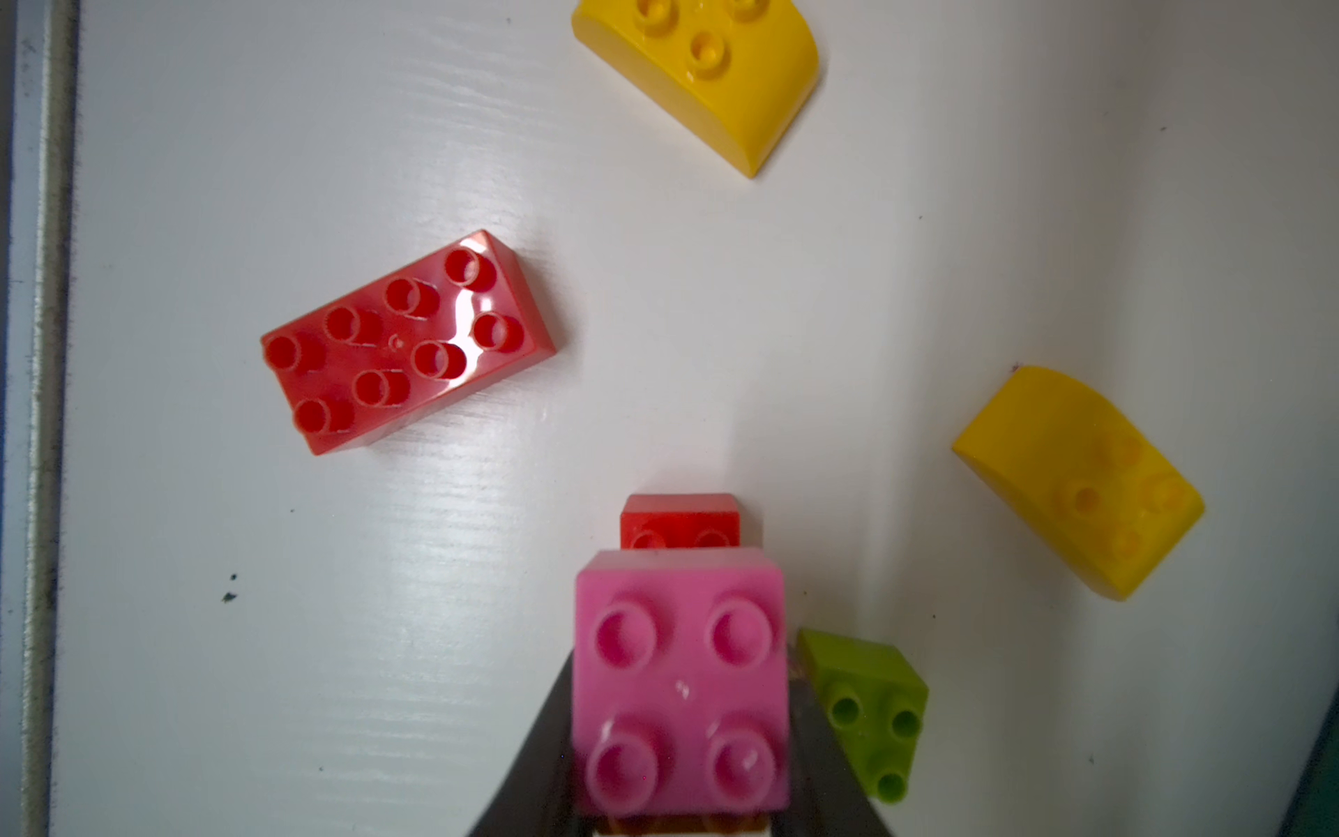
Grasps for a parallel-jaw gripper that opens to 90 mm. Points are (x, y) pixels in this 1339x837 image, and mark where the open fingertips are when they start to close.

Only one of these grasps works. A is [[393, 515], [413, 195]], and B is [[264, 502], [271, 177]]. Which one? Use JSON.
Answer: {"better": "A", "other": "slips"}

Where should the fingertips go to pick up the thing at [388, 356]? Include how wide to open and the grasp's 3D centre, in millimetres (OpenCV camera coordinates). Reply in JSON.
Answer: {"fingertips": [[379, 250], [470, 444]], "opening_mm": 55, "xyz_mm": [-70, -16, 129]}

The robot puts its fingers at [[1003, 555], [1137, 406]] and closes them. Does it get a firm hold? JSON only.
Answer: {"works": true}

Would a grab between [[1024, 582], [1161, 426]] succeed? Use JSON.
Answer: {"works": true}

